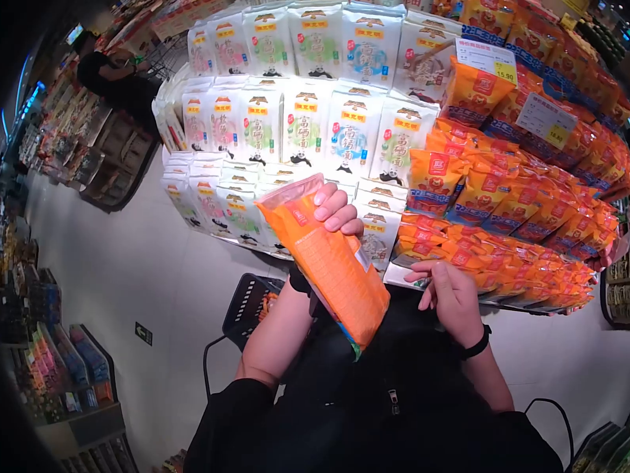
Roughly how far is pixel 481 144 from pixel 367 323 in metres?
0.507

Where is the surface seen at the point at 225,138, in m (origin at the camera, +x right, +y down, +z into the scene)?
(-0.289, -0.304, 0.685)

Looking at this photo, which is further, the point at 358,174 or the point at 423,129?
the point at 358,174

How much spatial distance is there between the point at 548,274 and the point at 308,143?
2.870 ft

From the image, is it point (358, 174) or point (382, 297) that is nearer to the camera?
point (382, 297)

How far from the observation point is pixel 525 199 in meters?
0.431

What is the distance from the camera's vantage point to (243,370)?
382 millimetres

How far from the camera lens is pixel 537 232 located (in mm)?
505

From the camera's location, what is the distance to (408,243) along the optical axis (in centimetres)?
58.2

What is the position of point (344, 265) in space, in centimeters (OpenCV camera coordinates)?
(3.5, 3.4, 28.8)

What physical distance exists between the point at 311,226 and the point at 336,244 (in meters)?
0.038

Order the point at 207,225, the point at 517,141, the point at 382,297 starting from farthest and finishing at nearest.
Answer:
the point at 207,225 → the point at 517,141 → the point at 382,297

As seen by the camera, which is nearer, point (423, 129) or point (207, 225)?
point (423, 129)

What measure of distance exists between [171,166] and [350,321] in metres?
0.815

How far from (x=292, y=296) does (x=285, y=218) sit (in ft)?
0.586

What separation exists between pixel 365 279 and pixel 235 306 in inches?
43.28

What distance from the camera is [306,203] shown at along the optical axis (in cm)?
31.2

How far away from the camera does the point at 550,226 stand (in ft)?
1.477

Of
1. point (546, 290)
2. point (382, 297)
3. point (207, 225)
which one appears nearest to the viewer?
point (382, 297)

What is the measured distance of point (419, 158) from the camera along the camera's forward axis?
0.479m

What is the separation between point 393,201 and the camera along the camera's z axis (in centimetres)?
60.6

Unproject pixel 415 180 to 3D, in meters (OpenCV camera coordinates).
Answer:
(0.237, -0.136, 0.531)

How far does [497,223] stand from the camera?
0.551 meters
